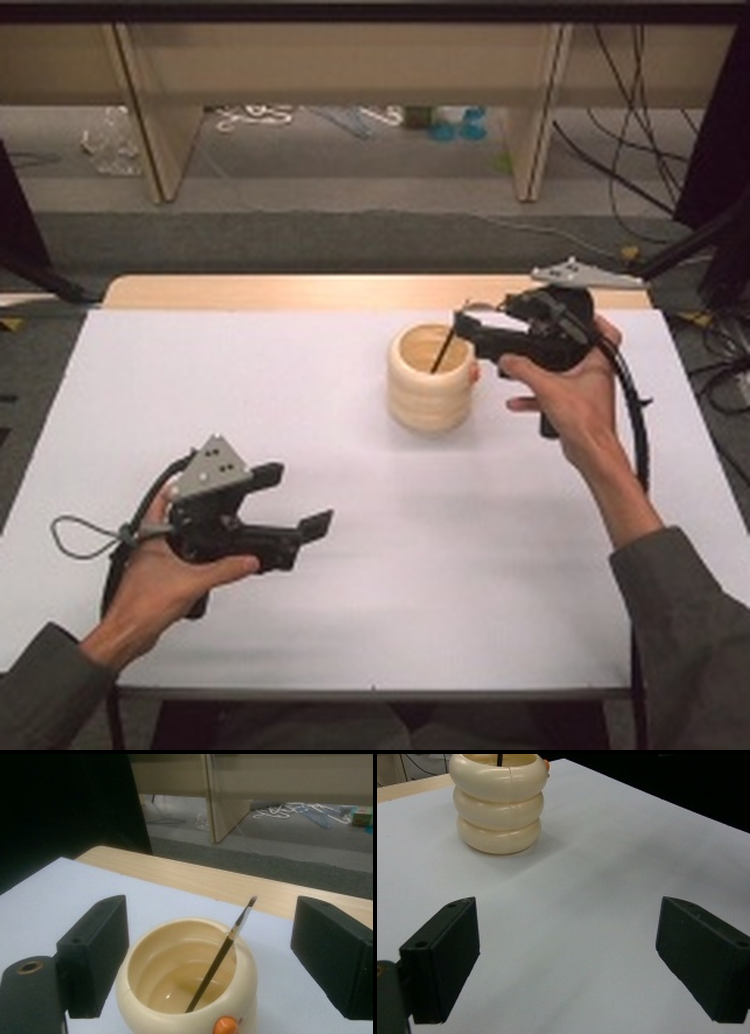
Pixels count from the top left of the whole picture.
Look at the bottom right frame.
Query: depth from camera for the pot @ [499, 809]
Give it in inches. Number only.
Result: 10.0
Query: Tell me if pixel [706, 843] is nearer to the camera than 10 inches. (Y/N)
Result: N
Query: Pixel [603, 985] is how far from the camera in inches? Number only.
Result: 8.0
Query: How much distance separates the camera from pixel [706, 926] in inches? Number only.
Result: 3.1
Query: Distance of pixel [705, 838] from the lens in inches? Number only.
Result: 16.4
